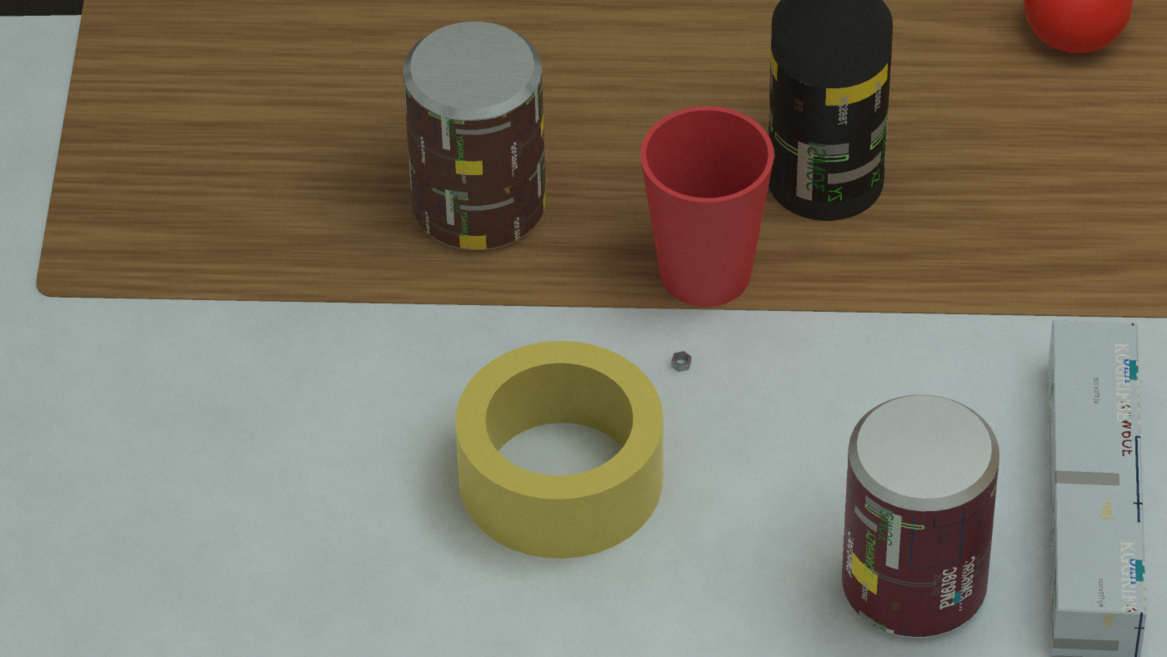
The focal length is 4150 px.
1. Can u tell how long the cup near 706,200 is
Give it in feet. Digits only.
0.4
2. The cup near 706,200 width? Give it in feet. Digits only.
0.2
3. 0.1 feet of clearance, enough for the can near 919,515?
No.
